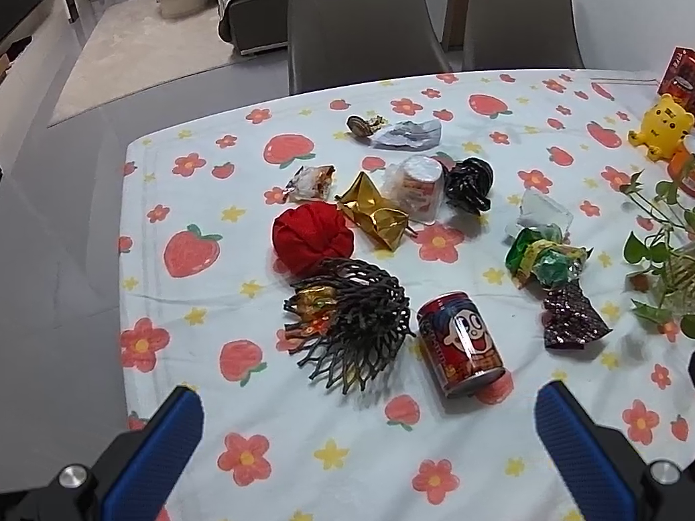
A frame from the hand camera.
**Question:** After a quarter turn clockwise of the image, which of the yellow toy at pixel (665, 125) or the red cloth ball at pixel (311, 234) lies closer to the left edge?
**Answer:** The red cloth ball.

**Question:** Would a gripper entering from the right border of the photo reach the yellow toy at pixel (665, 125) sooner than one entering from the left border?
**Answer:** Yes.

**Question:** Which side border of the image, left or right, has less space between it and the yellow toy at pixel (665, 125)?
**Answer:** Right.

